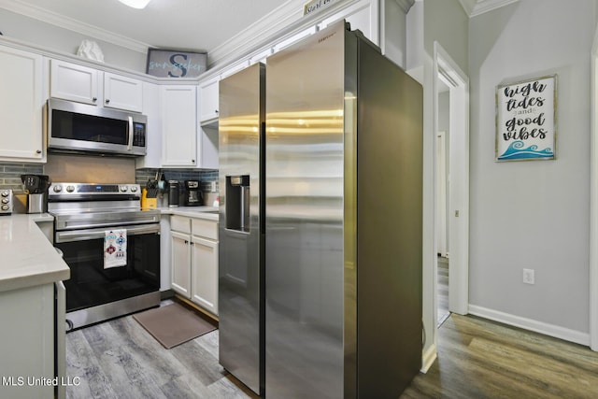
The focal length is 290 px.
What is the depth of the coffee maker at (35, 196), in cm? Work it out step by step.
Opposite edges: (35, 174), (35, 213)
Real span ≈ 32.3 cm
Span in pixels = 213 − 174 = 39 px
Distance from the camera = focal length × real span / span in pixels = 290 × 32.3 / 39 = 240.2 cm
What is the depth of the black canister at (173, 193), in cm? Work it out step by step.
Opposite edges: (173, 179), (173, 207)
Real span ≈ 29.7 cm
Span in pixels = 207 − 179 = 28 px
Distance from the camera = focal length × real span / span in pixels = 290 × 29.7 / 28 = 307.6 cm
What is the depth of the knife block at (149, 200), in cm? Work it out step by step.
Opposite edges: (146, 188), (146, 210)
Real span ≈ 23.6 cm
Span in pixels = 210 − 188 = 22 px
Distance from the camera = focal length × real span / span in pixels = 290 × 23.6 / 22 = 311.1 cm
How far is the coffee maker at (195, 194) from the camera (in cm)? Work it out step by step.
Opposite edges: (193, 179), (193, 206)
Real span ≈ 30.4 cm
Span in pixels = 206 − 179 = 27 px
Distance from the camera = focal length × real span / span in pixels = 290 × 30.4 / 27 = 326.5 cm
